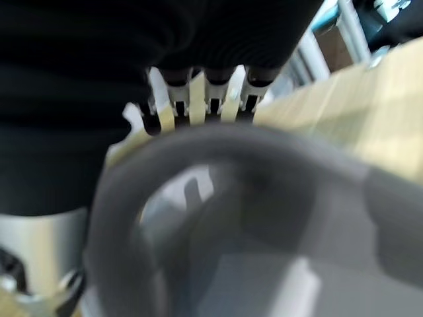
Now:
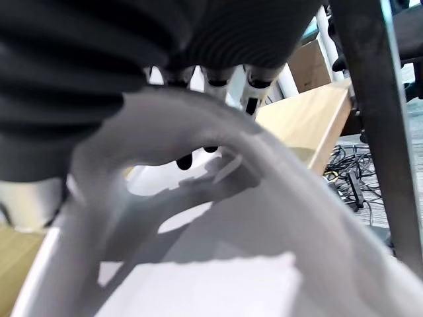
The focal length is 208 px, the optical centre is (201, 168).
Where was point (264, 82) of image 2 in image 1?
on the gripper
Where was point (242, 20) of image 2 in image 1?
on the gripper
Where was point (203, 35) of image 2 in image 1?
on the gripper
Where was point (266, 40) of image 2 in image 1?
on the gripper
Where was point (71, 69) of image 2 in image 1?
on the gripper
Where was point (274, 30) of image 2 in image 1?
on the gripper
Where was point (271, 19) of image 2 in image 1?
on the gripper
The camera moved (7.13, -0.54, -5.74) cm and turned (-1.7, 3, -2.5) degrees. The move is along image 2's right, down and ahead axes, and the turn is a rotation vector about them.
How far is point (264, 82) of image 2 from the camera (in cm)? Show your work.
In image 1: it moves with the camera, so can't triangulate
Depth ≈ 10.0 cm
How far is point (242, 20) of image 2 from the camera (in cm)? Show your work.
In image 1: it moves with the camera, so can't triangulate
Depth ≈ 6.0 cm
